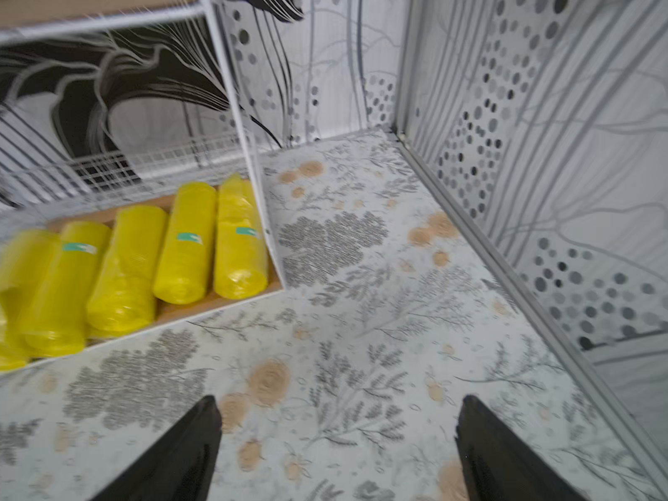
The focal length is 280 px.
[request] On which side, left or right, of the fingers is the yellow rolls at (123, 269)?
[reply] left
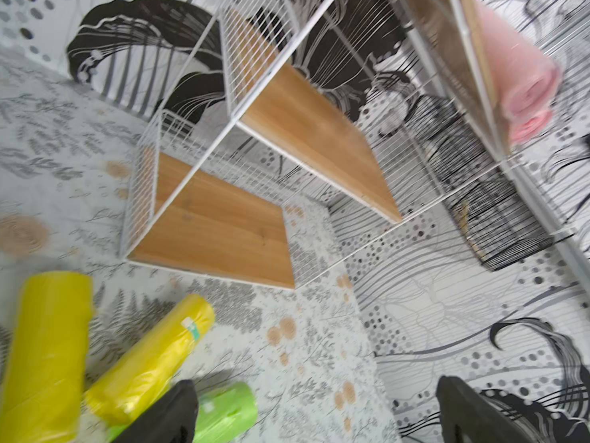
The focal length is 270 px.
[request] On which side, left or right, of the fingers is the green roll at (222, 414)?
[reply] left
